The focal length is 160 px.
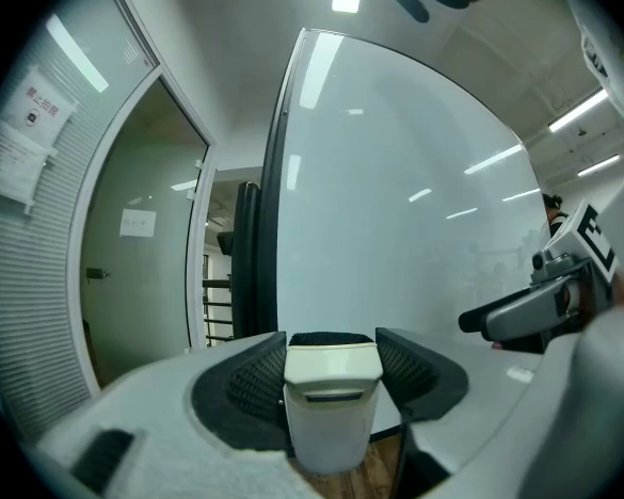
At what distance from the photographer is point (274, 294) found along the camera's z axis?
0.468 ft

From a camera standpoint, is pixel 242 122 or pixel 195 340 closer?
pixel 195 340

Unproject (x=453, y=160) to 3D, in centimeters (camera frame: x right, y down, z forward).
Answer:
(23.7, -15.6, 19.6)

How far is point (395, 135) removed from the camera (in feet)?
0.615

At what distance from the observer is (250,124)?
1538 mm

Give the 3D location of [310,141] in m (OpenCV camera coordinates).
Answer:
(-0.003, -0.128, 0.171)

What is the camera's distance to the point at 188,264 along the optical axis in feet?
3.891

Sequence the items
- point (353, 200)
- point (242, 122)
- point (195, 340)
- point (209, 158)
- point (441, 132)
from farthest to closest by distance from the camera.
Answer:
point (242, 122) > point (209, 158) > point (195, 340) > point (441, 132) > point (353, 200)

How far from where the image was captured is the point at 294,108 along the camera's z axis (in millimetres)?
176

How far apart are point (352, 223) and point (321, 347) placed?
0.398 ft

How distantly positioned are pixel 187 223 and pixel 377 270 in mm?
1576

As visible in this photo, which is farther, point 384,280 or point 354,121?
point 354,121

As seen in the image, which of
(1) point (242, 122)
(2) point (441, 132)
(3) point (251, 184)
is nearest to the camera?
(3) point (251, 184)

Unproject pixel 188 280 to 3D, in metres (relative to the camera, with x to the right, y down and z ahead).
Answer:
(-1.033, 0.250, 1.163)

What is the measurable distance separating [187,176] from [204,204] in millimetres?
289

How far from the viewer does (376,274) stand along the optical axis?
15.7cm

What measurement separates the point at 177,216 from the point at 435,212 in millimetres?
1570

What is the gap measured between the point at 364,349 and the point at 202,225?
1629 mm

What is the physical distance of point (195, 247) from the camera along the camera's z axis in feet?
4.024

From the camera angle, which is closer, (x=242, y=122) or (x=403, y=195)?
(x=403, y=195)

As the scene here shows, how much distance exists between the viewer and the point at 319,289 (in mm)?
149

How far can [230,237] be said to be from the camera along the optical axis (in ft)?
0.463

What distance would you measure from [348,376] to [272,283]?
10.1 centimetres
